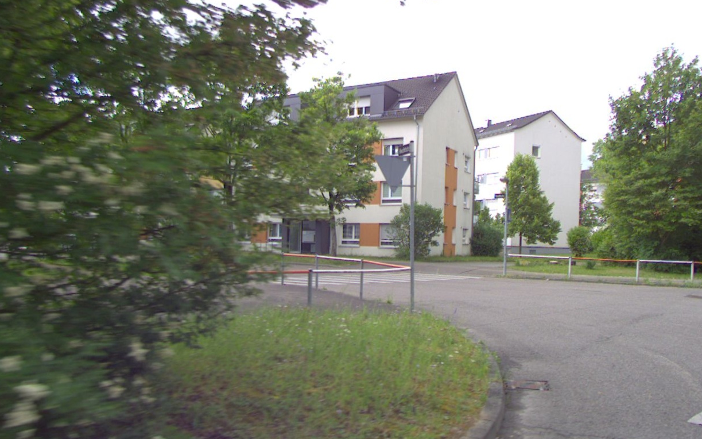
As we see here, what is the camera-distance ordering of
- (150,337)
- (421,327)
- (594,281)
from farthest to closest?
(594,281) → (421,327) → (150,337)

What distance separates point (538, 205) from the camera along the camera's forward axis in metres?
49.5

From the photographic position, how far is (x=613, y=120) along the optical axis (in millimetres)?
29770

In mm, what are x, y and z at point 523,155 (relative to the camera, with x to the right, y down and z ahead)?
(14965, -5304, 50582)

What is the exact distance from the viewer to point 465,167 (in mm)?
44097

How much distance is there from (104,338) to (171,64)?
5.02m

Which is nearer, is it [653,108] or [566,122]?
[653,108]

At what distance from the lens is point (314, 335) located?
22.8 ft

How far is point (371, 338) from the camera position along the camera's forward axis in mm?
7591

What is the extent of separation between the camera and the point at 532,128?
206 ft

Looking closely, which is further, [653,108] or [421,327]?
[653,108]

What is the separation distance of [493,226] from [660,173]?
57.5 ft

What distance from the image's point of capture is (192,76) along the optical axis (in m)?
2.67

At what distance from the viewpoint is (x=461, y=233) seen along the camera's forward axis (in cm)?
4344

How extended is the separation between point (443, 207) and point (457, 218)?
9.77 feet

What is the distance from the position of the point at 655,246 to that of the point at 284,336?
28.4 m

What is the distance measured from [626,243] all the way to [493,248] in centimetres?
1036

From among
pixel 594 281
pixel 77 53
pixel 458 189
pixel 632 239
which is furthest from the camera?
pixel 458 189

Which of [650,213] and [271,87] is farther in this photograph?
[650,213]

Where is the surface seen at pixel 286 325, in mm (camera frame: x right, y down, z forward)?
(-871, 1383, 7634)

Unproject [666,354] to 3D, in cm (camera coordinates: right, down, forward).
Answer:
(442, 183, 808)

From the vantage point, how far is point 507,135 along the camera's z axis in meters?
62.3

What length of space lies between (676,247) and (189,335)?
2915cm
